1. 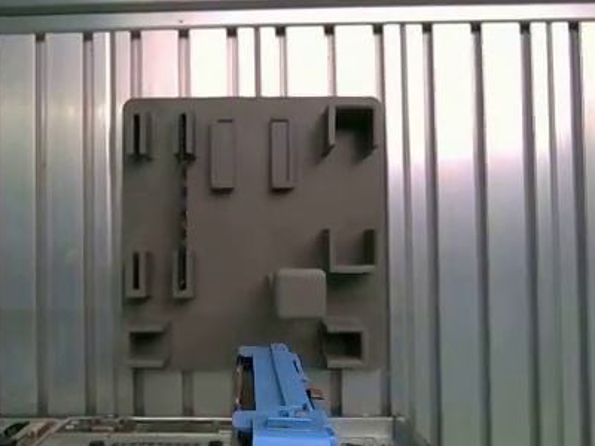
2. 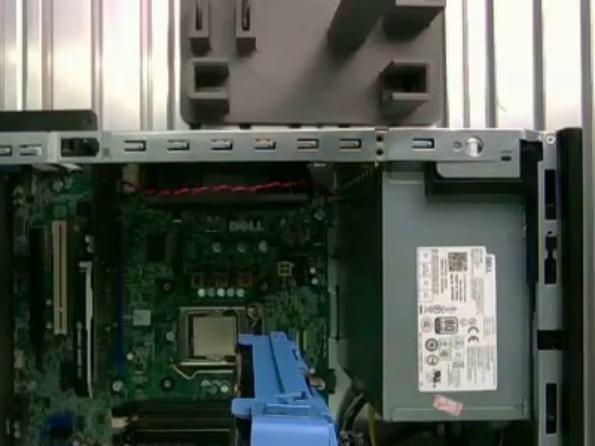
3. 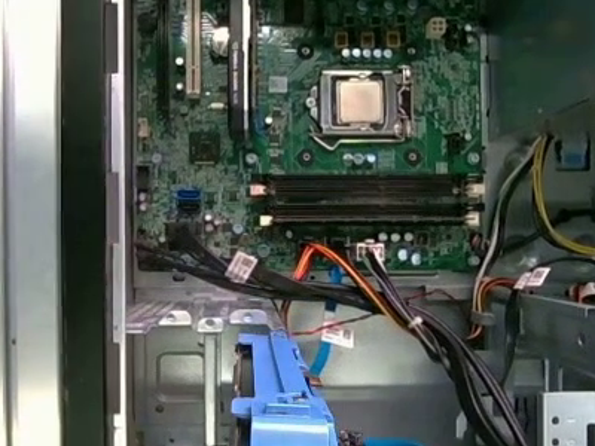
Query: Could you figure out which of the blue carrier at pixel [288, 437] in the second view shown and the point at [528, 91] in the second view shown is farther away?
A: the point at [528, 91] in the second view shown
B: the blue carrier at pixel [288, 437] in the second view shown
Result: A: the point at [528, 91] in the second view shown
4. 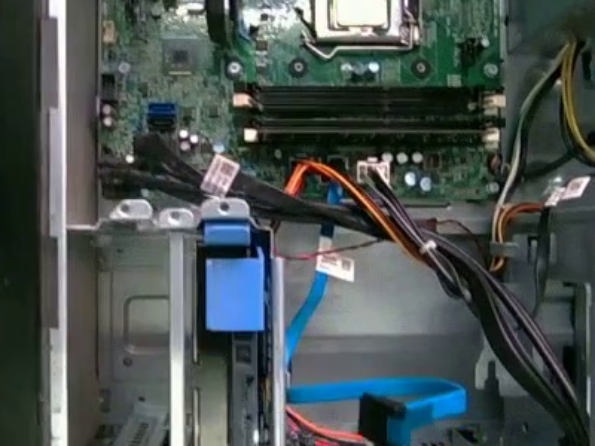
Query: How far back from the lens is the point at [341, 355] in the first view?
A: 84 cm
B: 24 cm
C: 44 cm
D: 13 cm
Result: C: 44 cm
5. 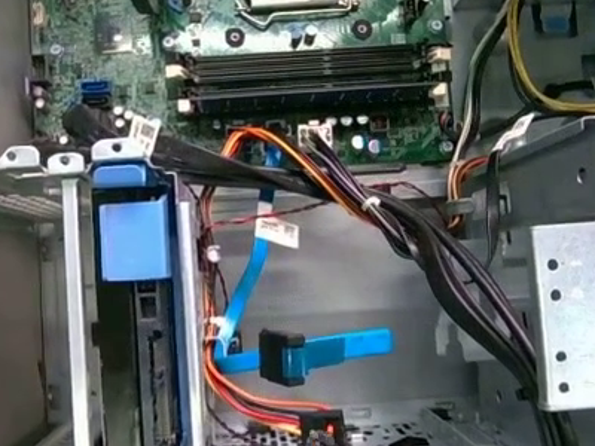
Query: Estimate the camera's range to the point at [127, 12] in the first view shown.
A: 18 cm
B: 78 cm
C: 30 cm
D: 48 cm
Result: D: 48 cm
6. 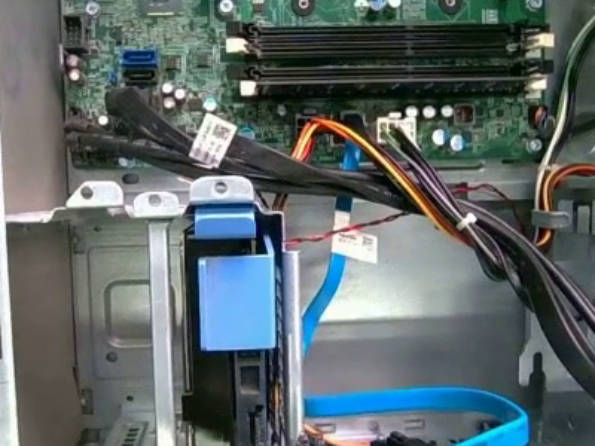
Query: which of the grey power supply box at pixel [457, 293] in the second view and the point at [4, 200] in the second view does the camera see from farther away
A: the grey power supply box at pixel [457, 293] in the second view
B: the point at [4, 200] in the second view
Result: B: the point at [4, 200] in the second view
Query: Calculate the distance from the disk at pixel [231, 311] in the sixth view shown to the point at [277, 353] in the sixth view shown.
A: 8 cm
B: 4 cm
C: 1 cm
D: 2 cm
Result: D: 2 cm
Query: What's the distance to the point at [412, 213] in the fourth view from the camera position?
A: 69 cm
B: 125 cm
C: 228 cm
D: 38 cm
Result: D: 38 cm
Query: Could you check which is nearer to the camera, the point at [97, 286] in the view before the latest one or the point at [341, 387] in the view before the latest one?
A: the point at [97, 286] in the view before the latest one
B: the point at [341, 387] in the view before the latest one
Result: A: the point at [97, 286] in the view before the latest one
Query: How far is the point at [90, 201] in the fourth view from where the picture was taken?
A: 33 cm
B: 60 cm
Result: A: 33 cm
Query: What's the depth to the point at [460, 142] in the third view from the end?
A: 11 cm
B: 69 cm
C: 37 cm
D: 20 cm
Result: C: 37 cm
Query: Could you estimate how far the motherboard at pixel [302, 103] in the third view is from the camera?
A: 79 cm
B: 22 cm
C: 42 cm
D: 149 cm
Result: C: 42 cm
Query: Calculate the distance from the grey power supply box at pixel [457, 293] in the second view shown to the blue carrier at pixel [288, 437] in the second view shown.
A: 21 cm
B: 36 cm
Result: A: 21 cm
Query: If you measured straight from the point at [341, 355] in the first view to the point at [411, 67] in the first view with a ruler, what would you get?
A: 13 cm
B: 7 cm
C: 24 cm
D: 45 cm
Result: C: 24 cm
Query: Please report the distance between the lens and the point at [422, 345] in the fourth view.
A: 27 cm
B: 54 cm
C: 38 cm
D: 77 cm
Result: C: 38 cm
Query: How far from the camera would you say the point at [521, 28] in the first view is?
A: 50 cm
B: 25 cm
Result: A: 50 cm
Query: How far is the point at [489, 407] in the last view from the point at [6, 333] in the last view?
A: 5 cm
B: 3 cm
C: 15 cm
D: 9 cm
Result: C: 15 cm
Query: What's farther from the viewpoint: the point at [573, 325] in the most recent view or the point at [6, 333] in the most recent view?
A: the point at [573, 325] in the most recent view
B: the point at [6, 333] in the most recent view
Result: A: the point at [573, 325] in the most recent view
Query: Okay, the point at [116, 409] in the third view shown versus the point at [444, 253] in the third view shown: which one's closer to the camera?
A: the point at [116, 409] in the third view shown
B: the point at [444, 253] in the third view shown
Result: A: the point at [116, 409] in the third view shown
